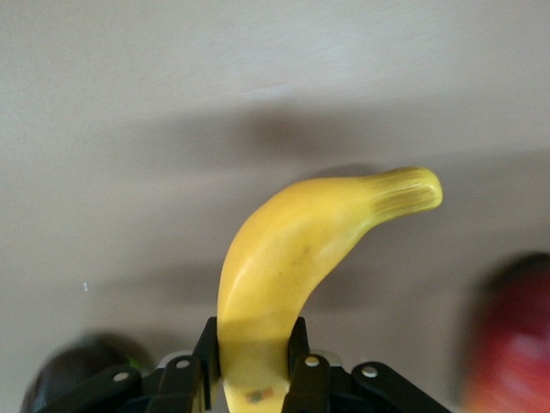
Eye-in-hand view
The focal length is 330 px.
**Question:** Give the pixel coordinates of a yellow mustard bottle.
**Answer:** There isn't a yellow mustard bottle in this view.

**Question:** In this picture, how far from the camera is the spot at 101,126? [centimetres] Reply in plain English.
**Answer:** The picture puts the spot at 101,126 at a depth of 18 cm.

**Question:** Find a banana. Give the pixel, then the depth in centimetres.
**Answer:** 292,250, 12 cm

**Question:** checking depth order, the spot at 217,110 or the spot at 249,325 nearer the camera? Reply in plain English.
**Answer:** Of the spot at 249,325 and the spot at 217,110, the one nearer the lens is the spot at 249,325.

